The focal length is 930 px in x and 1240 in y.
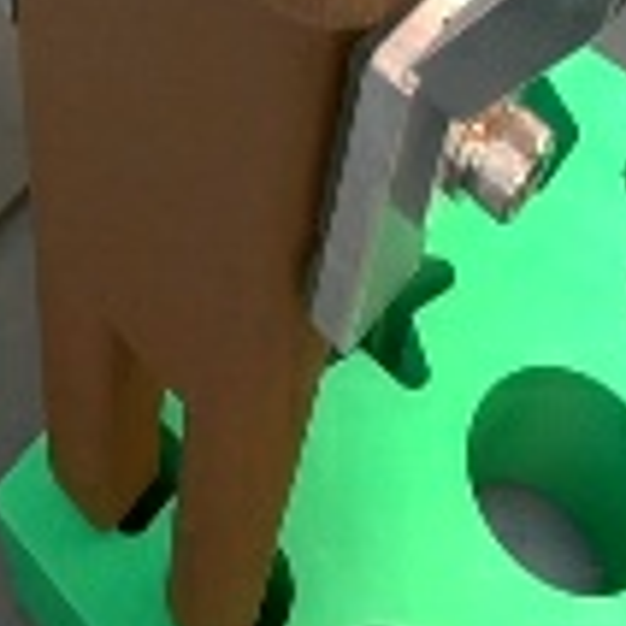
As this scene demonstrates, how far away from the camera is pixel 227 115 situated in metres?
0.128

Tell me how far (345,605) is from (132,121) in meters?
0.128

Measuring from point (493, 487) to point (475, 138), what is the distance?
0.698 ft

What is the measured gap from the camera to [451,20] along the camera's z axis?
10.9cm

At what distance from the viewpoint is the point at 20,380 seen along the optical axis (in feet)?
1.038

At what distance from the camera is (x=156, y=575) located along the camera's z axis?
236 millimetres

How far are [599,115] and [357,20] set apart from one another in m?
0.233

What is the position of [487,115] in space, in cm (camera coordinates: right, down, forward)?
(1.9, -1.7, 11.1)

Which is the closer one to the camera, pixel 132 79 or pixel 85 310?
pixel 132 79

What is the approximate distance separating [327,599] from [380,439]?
39 mm

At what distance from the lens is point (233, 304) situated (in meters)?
0.149

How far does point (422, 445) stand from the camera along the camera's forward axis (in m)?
0.263

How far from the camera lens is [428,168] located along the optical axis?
120 millimetres

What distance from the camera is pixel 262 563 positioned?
20.5cm

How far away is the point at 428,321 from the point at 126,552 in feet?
0.337

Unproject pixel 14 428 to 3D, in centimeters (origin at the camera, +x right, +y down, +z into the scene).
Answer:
(-10.3, 3.0, 30.8)

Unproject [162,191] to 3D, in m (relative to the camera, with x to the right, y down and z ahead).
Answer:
(-0.024, -0.015, 0.148)

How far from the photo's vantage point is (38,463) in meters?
0.247
